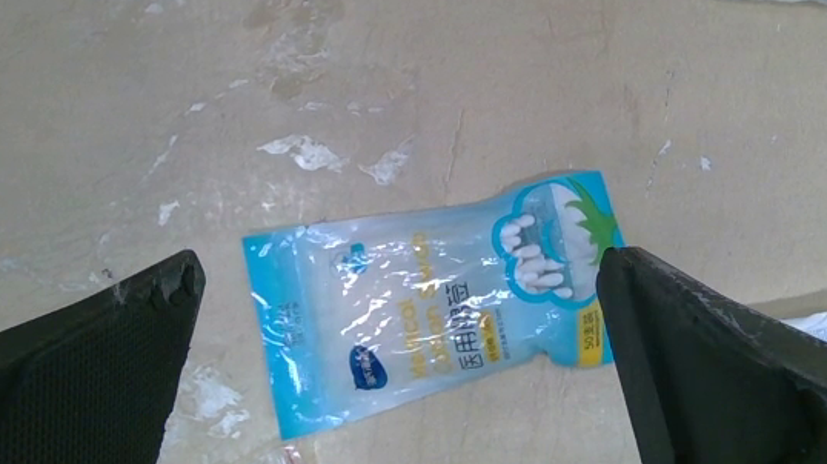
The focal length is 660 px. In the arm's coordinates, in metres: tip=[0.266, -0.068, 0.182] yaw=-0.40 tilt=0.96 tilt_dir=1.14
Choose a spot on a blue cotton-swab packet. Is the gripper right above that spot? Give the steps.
Blue cotton-swab packet: pixel (432, 300)
Where the gripper would land: (412, 249)
Offset right in the picture ≈ 0.009 m
Offset up in the picture ≈ -0.022 m
Picture right, in the arm's axes = (cos(yaw), sin(yaw)) = (cos(-0.40), sin(-0.40)) = (0.921, -0.389)
Picture up, in the arm's axes = (-sin(yaw), cos(yaw)) = (0.389, 0.921)
Move = offset right × picture right + offset up × picture up = 0.009 × (0.921, -0.389) + (-0.022) × (0.389, 0.921) = (0.000, -0.024) m
Target = tip + move = (0.266, -0.068) + (0.000, -0.024) = (0.266, -0.092) m
Distance to move = √(0.000² + (-0.024)²) = 0.024 m
Lined up (within 0.02 m)? 0.024 ≥ 0.02, so no
